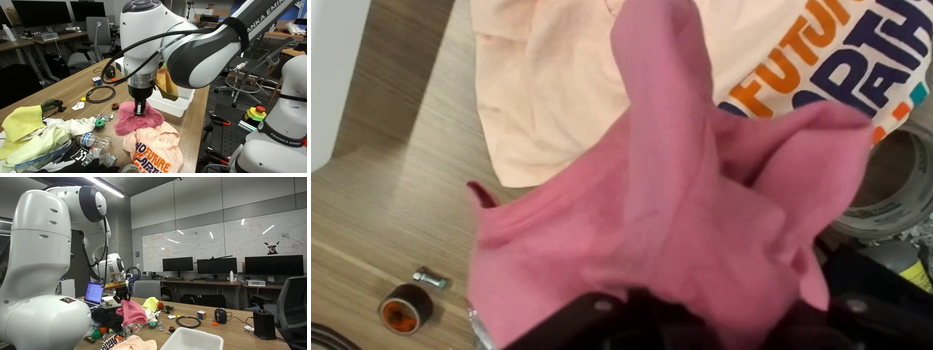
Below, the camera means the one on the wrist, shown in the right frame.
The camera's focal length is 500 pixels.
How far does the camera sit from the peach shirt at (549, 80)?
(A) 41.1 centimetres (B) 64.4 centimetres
A
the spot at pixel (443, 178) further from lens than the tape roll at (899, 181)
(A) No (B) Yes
B
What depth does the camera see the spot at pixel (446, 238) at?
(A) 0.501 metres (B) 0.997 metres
A
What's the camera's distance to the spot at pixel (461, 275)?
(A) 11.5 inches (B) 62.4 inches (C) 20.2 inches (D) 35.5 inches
C
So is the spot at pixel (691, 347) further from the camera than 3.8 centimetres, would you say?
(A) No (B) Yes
B
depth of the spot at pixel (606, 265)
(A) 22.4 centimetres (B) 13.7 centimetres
B
